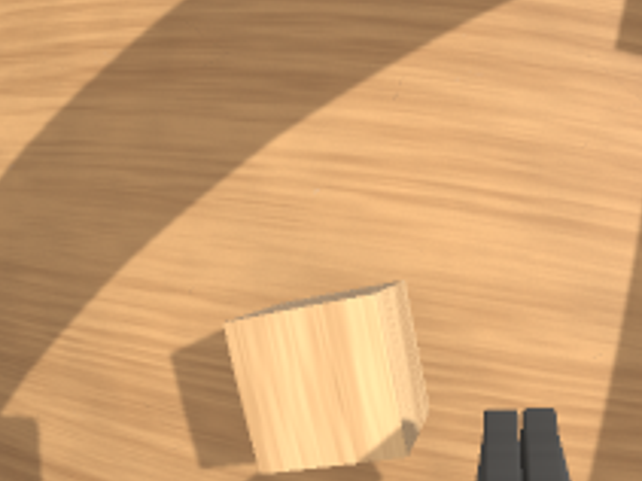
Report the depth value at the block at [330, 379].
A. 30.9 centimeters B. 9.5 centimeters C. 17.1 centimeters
C
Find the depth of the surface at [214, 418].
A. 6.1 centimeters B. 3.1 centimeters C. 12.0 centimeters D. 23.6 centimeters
D
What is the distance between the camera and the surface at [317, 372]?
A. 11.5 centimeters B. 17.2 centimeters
B
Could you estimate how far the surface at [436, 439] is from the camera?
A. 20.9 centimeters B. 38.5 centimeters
A
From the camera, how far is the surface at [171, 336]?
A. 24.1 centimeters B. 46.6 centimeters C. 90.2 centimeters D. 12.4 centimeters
A
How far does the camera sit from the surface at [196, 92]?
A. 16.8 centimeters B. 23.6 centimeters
B
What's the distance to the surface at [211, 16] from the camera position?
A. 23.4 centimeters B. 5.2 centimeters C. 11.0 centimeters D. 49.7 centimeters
A
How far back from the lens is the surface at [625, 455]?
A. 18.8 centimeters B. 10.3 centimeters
A
